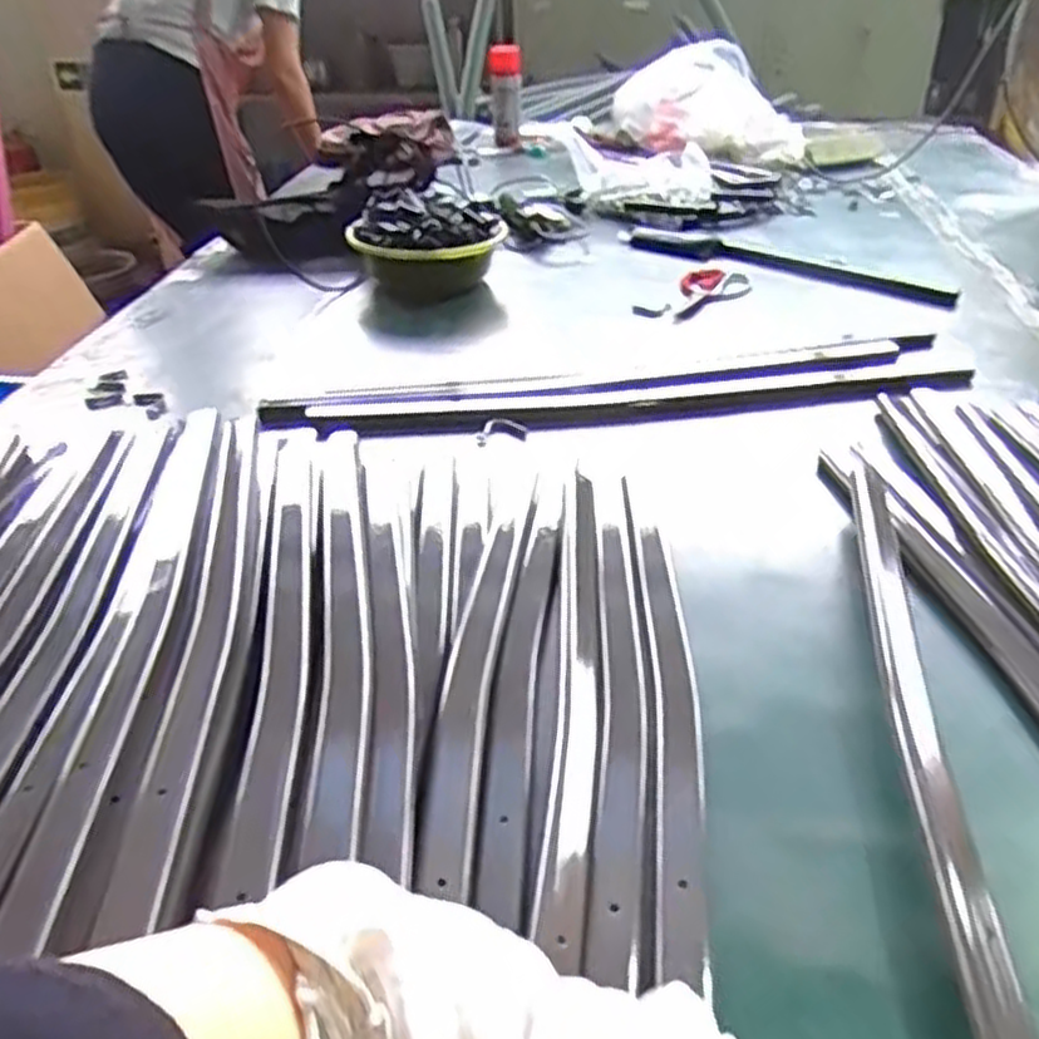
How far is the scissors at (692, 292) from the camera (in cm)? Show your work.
Edge pixels: (637, 316), (742, 273)
Actual size across the line of sight: about 15.6 cm
Size in the image = sqrt((742 - 637)^2 + (316 - 273)^2) = 113 px
Focal length: about 920 px
Distance = focal length * actual size / size in the image = 920 * 15.6 / 113 = 127.0 cm
